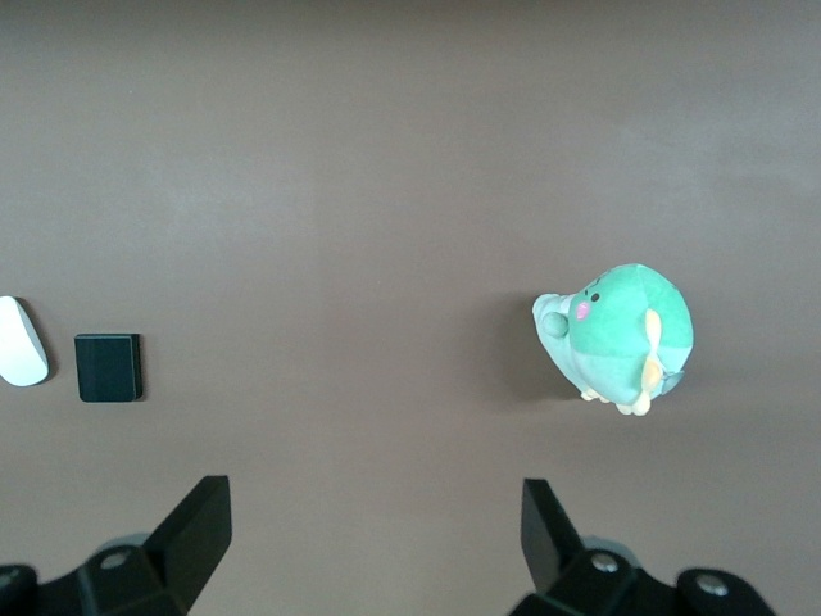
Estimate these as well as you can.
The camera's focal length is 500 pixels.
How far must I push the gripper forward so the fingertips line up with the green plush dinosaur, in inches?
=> 10.0 inches.
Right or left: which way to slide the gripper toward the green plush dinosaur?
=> Right.
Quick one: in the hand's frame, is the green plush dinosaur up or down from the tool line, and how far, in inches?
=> Up by 0.5 inches.
